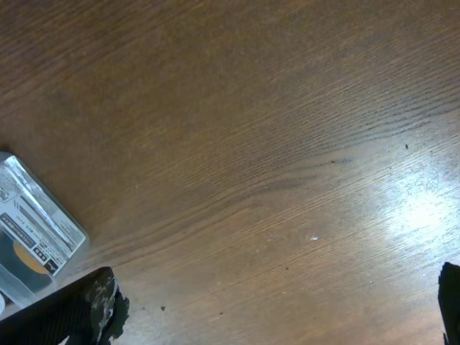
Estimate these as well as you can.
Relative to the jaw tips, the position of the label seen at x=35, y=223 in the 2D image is higher.
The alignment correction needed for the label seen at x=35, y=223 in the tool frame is 180 millimetres left and 65 millimetres down.
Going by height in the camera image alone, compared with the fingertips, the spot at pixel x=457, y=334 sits lower.
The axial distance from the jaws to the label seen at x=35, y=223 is 127 millimetres.
